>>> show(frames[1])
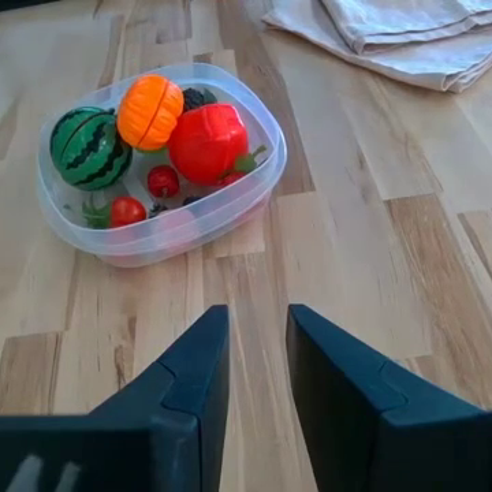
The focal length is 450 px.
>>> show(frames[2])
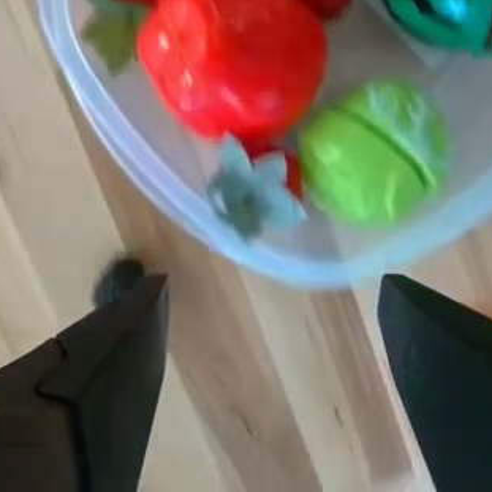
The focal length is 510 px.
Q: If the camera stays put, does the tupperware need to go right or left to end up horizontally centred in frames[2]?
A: left
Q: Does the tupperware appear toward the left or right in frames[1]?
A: left
